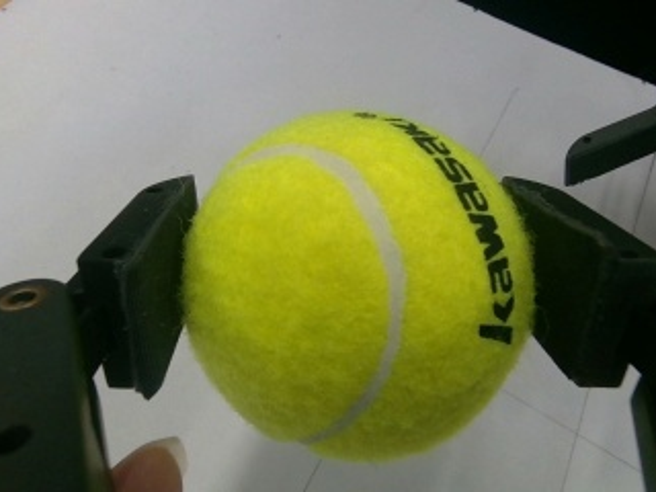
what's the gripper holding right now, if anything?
a yellow tennis ball

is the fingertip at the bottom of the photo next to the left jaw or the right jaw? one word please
left

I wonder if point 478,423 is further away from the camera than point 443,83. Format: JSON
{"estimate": false}

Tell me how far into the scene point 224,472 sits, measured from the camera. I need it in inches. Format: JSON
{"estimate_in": 6.8}

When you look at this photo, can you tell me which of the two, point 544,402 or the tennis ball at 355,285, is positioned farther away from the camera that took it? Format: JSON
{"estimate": "point 544,402"}

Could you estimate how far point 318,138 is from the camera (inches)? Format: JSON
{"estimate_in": 3.3}

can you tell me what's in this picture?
a bright yellow tennis ball with kawasaki printed on it is held between two black gripper jaws above a pale floor, with a fingertip showing at the bottom left.

